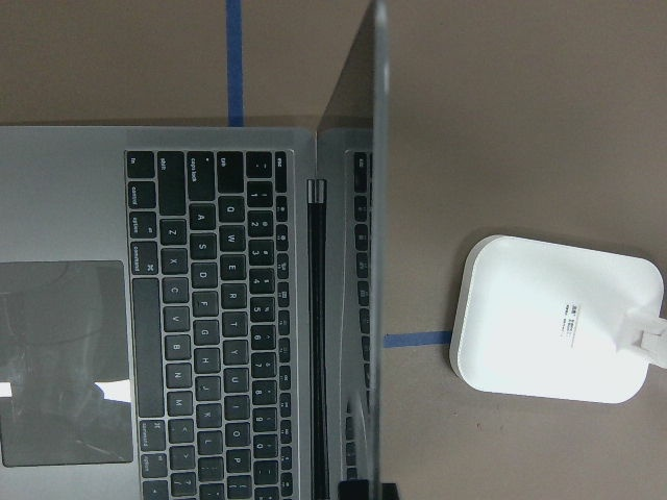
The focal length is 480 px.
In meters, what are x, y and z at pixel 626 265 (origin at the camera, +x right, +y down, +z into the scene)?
(0.230, 0.010, 0.378)

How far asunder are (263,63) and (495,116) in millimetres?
173

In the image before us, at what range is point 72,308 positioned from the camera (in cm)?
31.3

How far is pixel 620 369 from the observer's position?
15.09 inches

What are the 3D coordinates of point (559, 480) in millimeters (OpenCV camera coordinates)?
(186, 189, 397)

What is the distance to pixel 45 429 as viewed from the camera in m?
0.316

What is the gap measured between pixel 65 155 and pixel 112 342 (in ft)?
0.405

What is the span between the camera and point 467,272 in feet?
1.184

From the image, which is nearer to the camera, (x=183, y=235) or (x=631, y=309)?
(x=183, y=235)

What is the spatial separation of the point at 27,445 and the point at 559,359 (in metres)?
0.382

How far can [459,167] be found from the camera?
0.358 meters

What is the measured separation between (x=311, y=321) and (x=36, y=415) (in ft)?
0.619

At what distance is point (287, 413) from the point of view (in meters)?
0.345

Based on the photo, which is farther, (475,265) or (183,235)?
(475,265)

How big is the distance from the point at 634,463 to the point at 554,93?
31.5 cm

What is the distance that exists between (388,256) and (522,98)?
0.156 metres

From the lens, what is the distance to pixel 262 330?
1.104ft

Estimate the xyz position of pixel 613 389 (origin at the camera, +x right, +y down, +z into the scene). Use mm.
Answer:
(223, 110, 385)

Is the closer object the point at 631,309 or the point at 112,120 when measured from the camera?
the point at 112,120

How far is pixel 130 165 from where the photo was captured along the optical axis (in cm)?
31.2

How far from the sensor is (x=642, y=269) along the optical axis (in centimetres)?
38.1
